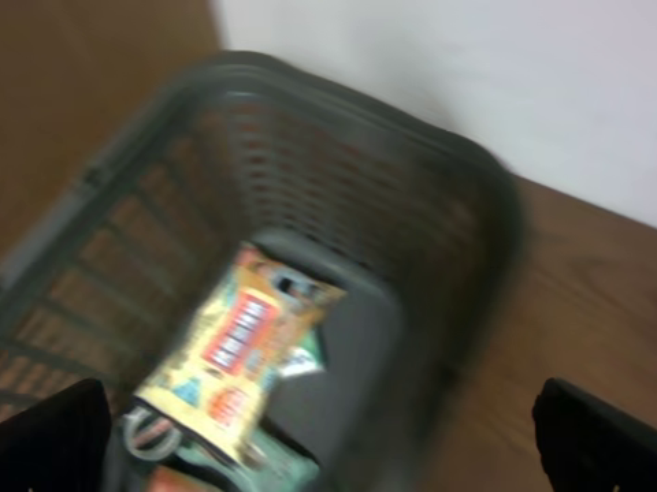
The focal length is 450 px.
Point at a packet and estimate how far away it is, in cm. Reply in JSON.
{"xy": [207, 388], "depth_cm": 45.0}
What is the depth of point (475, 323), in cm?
28.5
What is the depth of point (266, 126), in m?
0.412
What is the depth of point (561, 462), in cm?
8.1
